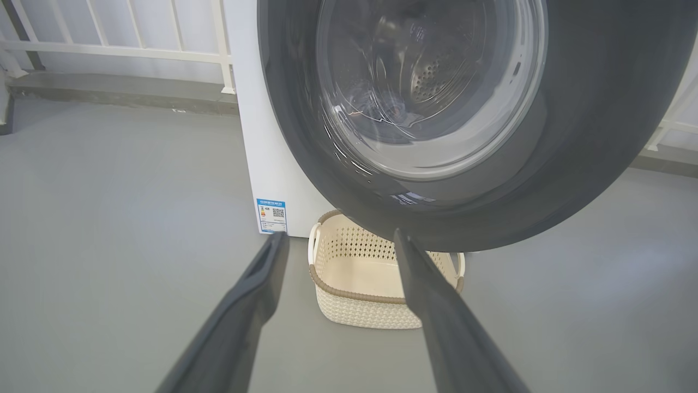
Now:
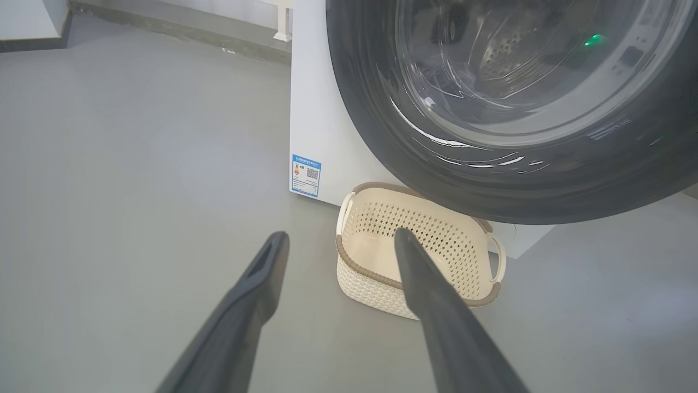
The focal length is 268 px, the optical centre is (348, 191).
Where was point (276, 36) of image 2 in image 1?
[223, 90]
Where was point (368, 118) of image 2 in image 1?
[318, 153]
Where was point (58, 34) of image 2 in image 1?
[2, 121]
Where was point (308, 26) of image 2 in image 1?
[249, 84]
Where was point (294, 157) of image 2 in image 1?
[258, 201]
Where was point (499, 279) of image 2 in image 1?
[462, 274]
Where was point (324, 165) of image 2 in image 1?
[288, 203]
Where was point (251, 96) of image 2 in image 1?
[208, 150]
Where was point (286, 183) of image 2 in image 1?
[254, 226]
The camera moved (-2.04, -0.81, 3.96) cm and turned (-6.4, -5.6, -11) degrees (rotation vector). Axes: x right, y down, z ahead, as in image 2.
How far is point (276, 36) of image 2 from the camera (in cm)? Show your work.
In image 1: (223, 90)
Lens distortion: small
Corrected for the turn = (223, 90) rotated by (6.4, 5.6, 11) degrees = (272, 38)
Shift in x = 272 − 276 = -4 px, too small to triangulate
Depth by eye ≈ 112.2 cm
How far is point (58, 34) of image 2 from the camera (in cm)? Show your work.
In image 1: (2, 121)
Lens distortion: too large to triangulate
Depth by eye ≈ 93.4 cm
